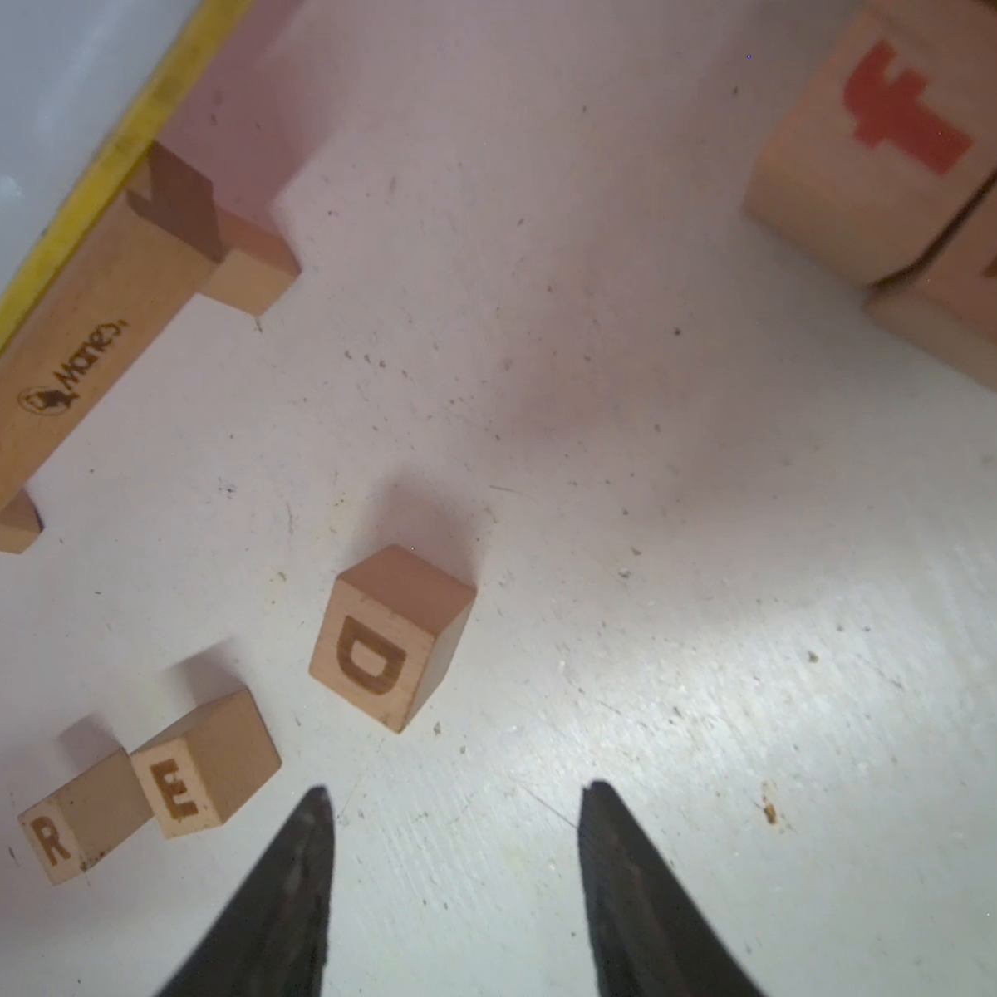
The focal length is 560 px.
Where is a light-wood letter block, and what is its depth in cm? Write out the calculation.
Location: (930, 91)
Edges: (820, 69), (982, 184)
Apparent size = √((982 - 820)² + (184 - 69)²) = 199 px
Real size ≈ 3.0 cm
Distance from the camera = focal length × real size / apparent size = 560 × 3.0 / 199 = 8.4 cm
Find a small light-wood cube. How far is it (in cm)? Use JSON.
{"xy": [399, 607], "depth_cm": 14.1}
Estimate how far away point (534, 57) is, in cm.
13.2
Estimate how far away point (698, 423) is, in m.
0.133
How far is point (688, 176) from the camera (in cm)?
12.4
